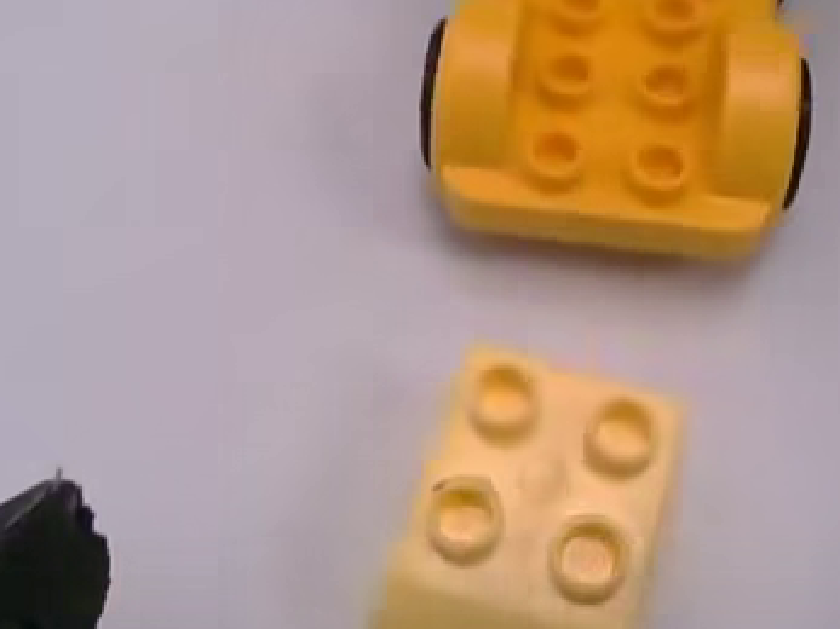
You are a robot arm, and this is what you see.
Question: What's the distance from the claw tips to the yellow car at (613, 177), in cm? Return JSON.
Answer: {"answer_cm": 6.3}

